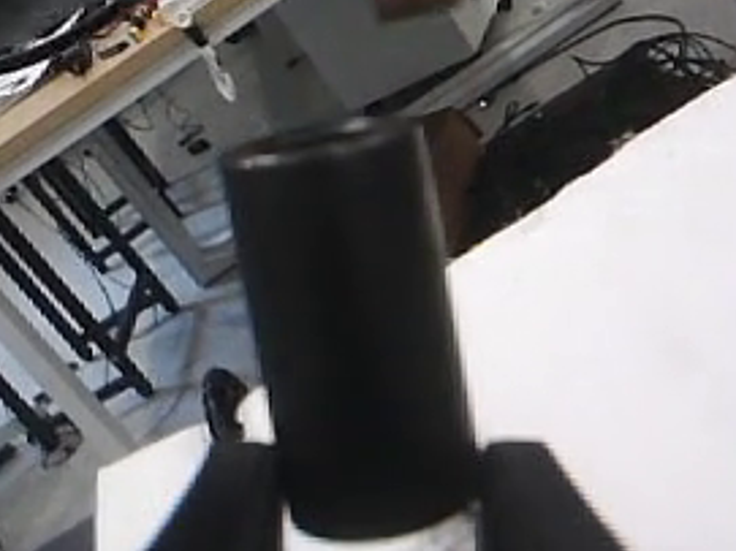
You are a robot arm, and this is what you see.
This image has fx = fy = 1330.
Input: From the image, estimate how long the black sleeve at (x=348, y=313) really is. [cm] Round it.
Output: 3 cm
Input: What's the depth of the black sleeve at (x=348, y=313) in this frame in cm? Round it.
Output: 11 cm
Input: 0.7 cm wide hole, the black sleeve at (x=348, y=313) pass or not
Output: no
